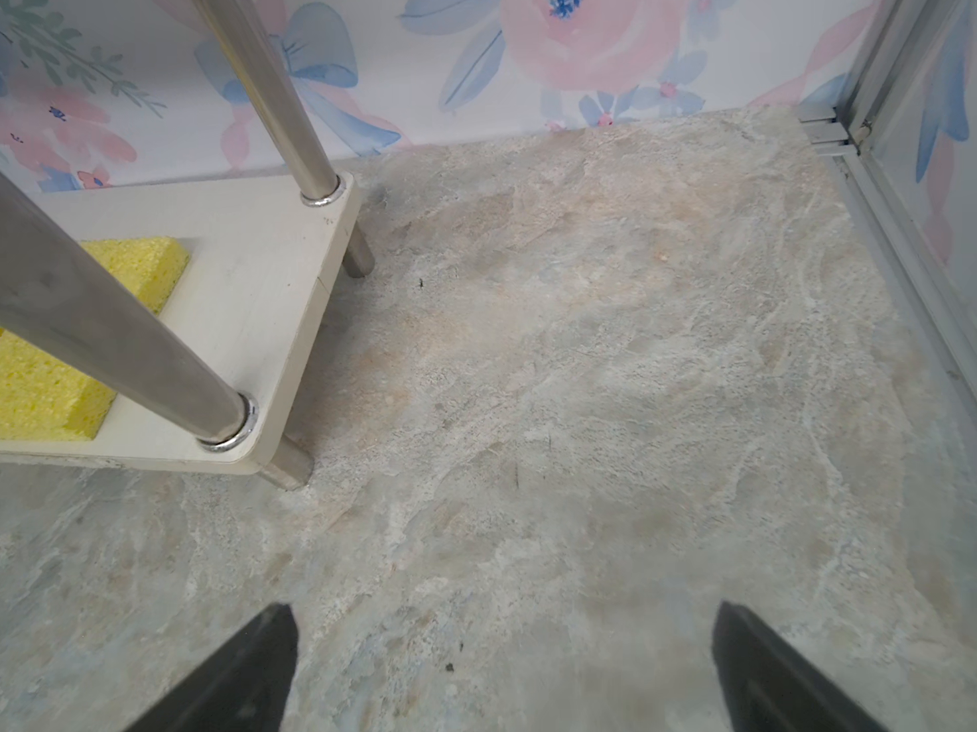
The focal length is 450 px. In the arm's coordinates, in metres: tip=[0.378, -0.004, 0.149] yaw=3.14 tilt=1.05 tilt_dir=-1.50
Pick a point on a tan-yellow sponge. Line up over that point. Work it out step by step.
Tan-yellow sponge: pixel (27, 396)
Spot straight below the gripper: (537, 662)
Offset right in the image ≈ -0.247 m
Offset up in the image ≈ 0.109 m
Image right, in the arm's axes = (cos(yaw), sin(yaw)) = (cos(3.14), sin(3.14)) = (-1.000, 0.002)
Image up, in the arm's axes = (-sin(yaw), cos(yaw)) = (-0.002, -1.000)
Move = offset right × image right + offset up × image up = -0.247 × (-1.000, 0.002) + 0.109 × (-0.002, -1.000) = (0.247, -0.109) m
New position = tip + move = (0.378, -0.004) + (0.247, -0.109) = (0.625, -0.113) m
Length of the move = √(0.247² + (-0.109)²) = 0.270 m
Lined up already (within 0.02 m)? 0.270 ≥ 0.02, so no
